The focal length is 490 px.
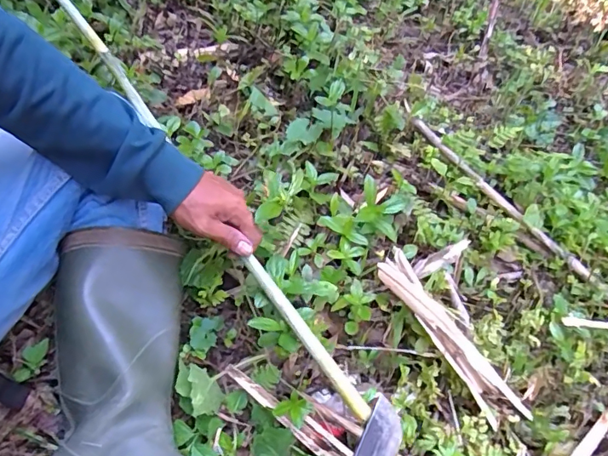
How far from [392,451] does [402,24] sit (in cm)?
90.3

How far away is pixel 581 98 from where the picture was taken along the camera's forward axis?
3.509 feet

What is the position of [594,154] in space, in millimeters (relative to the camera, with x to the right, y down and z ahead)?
(543, -138, 916)

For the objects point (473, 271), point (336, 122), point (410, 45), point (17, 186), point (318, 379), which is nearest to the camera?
point (17, 186)

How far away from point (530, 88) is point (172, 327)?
2.776ft

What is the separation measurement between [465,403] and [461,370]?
0.049 meters

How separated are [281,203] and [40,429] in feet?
1.219

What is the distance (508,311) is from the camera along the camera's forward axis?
630mm

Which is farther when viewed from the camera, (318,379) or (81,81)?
(318,379)

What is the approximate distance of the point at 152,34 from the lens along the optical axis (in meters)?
0.996

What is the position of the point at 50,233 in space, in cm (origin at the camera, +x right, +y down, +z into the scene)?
(-27.1, 0.6, 52.4)

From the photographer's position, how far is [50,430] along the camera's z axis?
55.2cm

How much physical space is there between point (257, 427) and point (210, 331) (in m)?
0.124

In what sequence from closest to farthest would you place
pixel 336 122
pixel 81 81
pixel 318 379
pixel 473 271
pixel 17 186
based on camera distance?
pixel 81 81 → pixel 17 186 → pixel 318 379 → pixel 473 271 → pixel 336 122

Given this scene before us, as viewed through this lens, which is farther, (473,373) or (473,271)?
(473,271)

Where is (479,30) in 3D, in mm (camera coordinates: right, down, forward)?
(380, -427, 1059)

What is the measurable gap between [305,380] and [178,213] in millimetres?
245

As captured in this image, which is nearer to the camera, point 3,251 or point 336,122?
point 3,251

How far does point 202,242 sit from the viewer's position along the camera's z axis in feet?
2.028

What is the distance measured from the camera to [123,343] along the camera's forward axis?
526 mm

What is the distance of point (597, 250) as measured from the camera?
669 mm

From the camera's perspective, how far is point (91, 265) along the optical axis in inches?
21.36

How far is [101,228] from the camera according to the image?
55.4 cm
